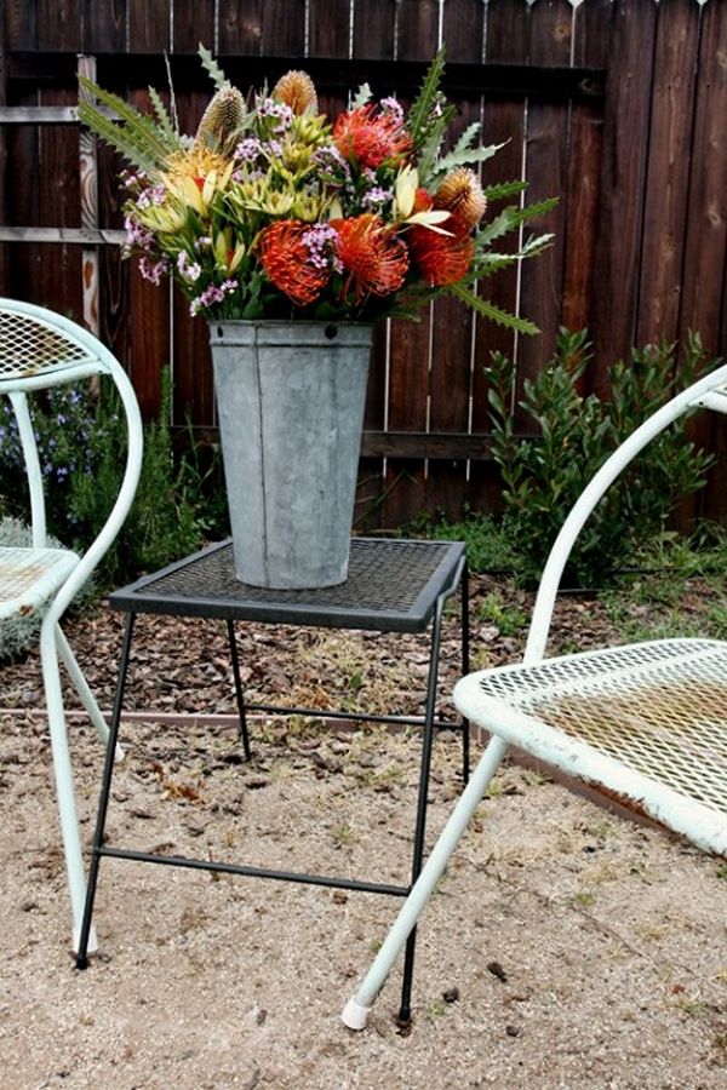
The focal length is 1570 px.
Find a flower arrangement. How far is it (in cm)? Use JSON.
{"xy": [312, 204], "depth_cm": 166.8}
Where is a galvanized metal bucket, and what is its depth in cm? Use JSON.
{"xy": [290, 445], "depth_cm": 175.9}
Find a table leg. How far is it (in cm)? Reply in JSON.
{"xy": [421, 802], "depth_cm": 174.1}
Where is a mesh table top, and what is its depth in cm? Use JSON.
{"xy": [344, 606], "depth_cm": 173.8}
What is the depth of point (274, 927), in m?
1.94
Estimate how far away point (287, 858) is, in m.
2.11
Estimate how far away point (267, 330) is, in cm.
172.6
